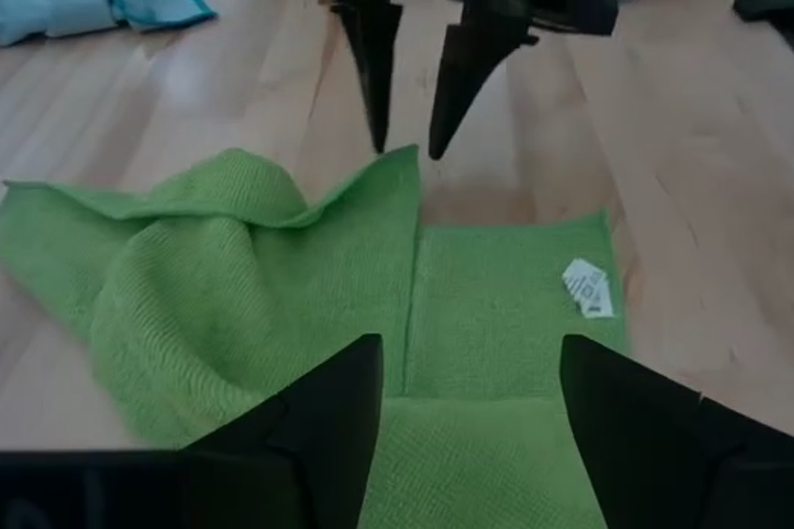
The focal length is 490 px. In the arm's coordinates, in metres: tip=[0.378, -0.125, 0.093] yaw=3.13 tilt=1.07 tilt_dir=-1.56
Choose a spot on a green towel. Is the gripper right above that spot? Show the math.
Green towel: at (215, 281)
Spot straight below the gripper: (477, 500)
Offset right in the picture ≈ -0.117 m
Offset up in the picture ≈ 0.094 m
Picture right, in the arm's axes = (cos(yaw), sin(yaw)) = (cos(3.13), sin(3.13)) = (-1.000, 0.012)
Picture up, in the arm's axes = (-sin(yaw), cos(yaw)) = (-0.012, -1.000)
Move = offset right · picture right + offset up · picture up = -0.117 · (-1.000, 0.012) + 0.094 · (-0.012, -1.000) = (0.116, -0.095) m
Goal = tip + move = (0.378, -0.125) + (0.116, -0.095) = (0.494, -0.220) m
Length of the move = √(0.116² + (-0.095)²) = 0.150 m
Lined up (within 0.02 m)? 0.150 ≥ 0.02, so no
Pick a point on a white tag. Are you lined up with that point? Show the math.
White tag: at (587, 279)
Spot straight below the gripper: (477, 500)
Offset right in the picture ≈ 0.058 m
Offset up in the picture ≈ 0.097 m
Picture right, in the arm's axes = (cos(yaw), sin(yaw)) = (cos(3.13), sin(3.13)) = (-1.000, 0.012)
Picture up, in the arm's axes = (-sin(yaw), cos(yaw)) = (-0.012, -1.000)
Move = offset right · picture right + offset up · picture up = 0.058 · (-1.000, 0.012) + 0.097 · (-0.012, -1.000) = (-0.059, -0.096) m
Goal = tip + move = (0.378, -0.125) + (-0.059, -0.096) = (0.319, -0.221) m
Length of the move = √((-0.059)² + (-0.096)²) = 0.113 m
Lined up (within 0.02 m)? 0.113 ≥ 0.02, so no
